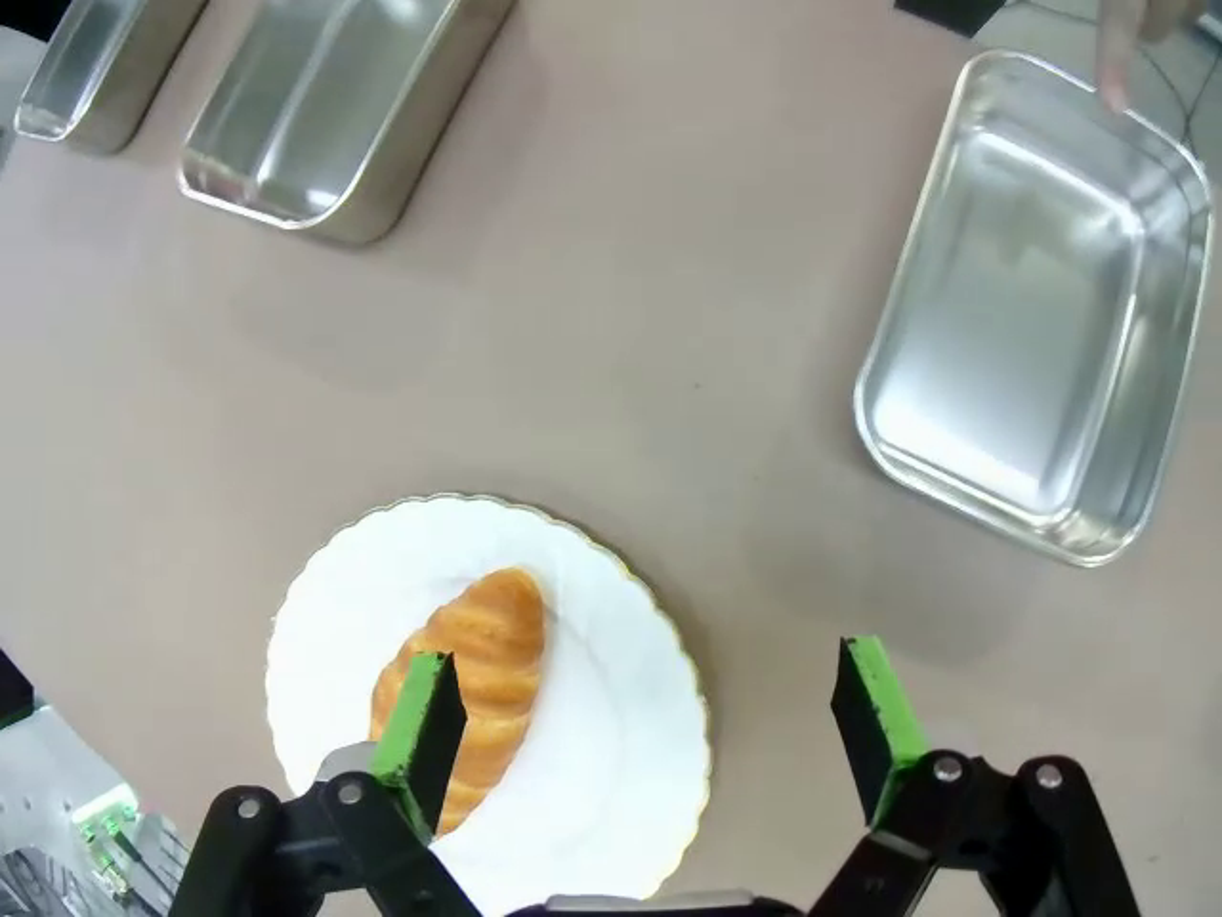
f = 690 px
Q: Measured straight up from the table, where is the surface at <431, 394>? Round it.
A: 0 cm
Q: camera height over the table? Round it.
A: 29 cm
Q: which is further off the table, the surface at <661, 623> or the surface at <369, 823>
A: the surface at <369, 823>
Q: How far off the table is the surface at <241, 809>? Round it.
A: 21 cm
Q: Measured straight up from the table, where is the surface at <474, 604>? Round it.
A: 3 cm
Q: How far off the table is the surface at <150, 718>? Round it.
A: 0 cm
